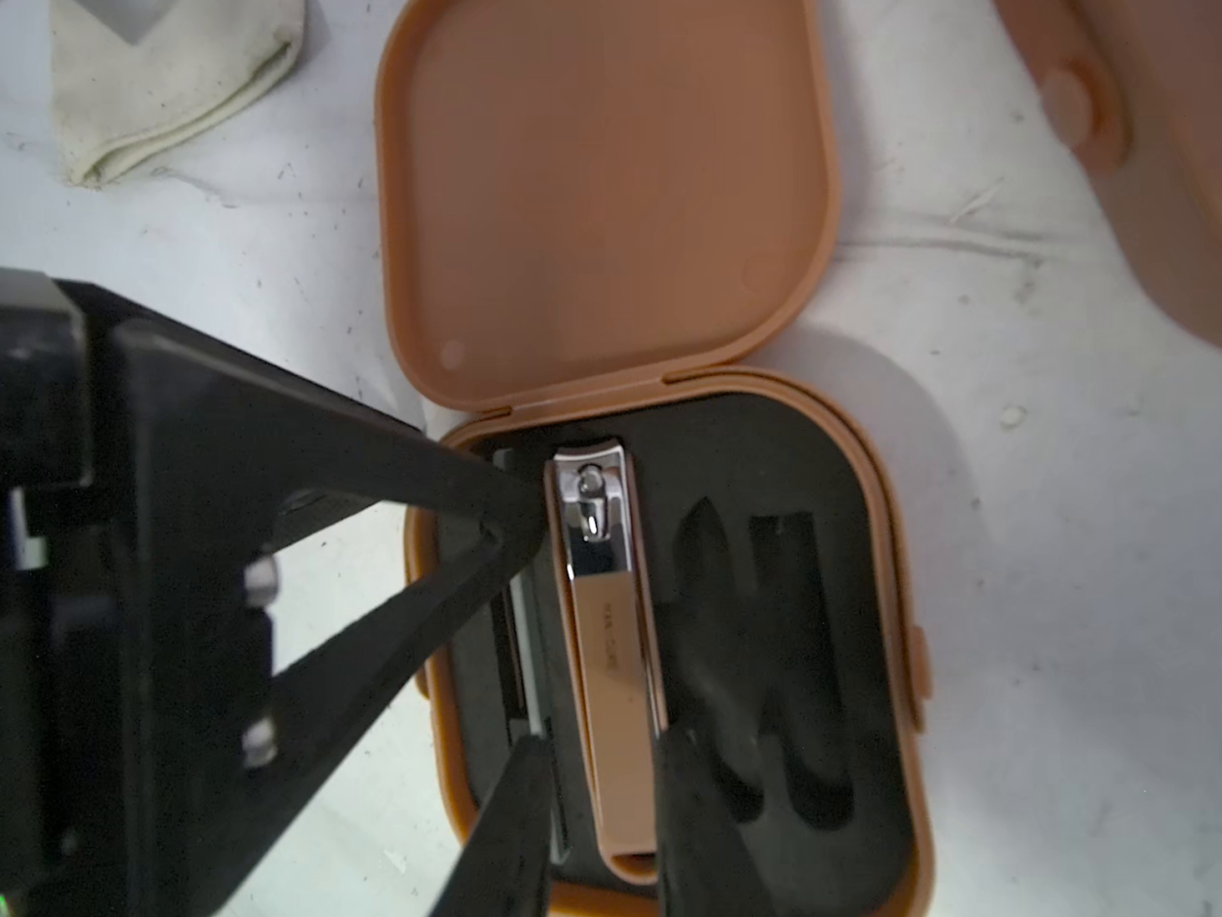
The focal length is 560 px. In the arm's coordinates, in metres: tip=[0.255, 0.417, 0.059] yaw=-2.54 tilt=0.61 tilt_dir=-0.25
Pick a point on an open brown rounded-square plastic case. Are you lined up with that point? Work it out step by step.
Open brown rounded-square plastic case: at (899, 562)
Spot straight below the gripper: (644, 710)
Gap right in the picture: about 0.046 m
Gap up in the picture: about 0.032 m
Picture right, in the arm's axes = (cos(yaw), sin(yaw)) = (cos(-2.54), sin(-2.54)) = (-0.824, -0.566)
Picture up, in the arm's axes = (-sin(yaw), cos(yaw)) = (0.566, -0.824)
Move = gap right * picture right + gap up * picture up = 0.046 * (-0.824, -0.566) + 0.032 * (0.566, -0.824) = (-0.020, -0.052) m
Target = tip + move = (0.255, 0.417) + (-0.020, -0.052) = (0.235, 0.365) m
Length of the move = sqrt((-0.020)^2 + (-0.052)^2) = 0.056 m
Lined up (within 0.02 m)? 0.056 >= 0.02, so no
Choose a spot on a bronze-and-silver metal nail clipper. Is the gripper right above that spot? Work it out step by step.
Bronze-and-silver metal nail clipper: at (613, 641)
Spot straight below the gripper: (644, 710)
Gap right in the picture: about -0.006 m
Gap up in the picture: about 0.013 m
Picture right, in the arm's axes = (cos(yaw), sin(yaw)) = (cos(-2.54), sin(-2.54)) = (-0.824, -0.566)
Picture up, in the arm's axes = (-sin(yaw), cos(yaw)) = (0.566, -0.824)
Move = gap right * picture right + gap up * picture up = -0.006 * (-0.824, -0.566) + 0.013 * (0.566, -0.824) = (0.012, -0.007) m
Target = tip + move = (0.255, 0.417) + (0.012, -0.007) = (0.267, 0.410) m
Length of the move = sqrt(0.012^2 + (-0.007)^2) = 0.014 m
Lined up (within 0.02 m)? 0.014 < 0.02, so yes
